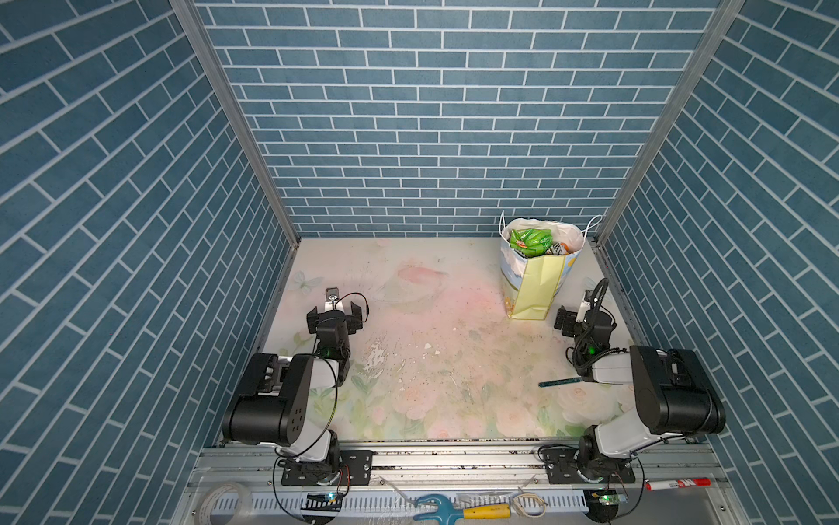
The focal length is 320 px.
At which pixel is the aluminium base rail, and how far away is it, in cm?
(494, 470), 76.3 cm
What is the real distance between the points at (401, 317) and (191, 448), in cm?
59.7
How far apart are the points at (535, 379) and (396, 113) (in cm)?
84.6
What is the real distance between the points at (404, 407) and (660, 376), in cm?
58.9
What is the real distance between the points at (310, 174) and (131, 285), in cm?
60.6
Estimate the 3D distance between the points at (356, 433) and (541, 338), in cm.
58.0
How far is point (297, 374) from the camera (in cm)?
48.7
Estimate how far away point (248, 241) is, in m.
0.997
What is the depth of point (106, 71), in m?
0.562
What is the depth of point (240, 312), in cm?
93.9
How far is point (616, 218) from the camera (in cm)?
119.0
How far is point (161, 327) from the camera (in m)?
0.666
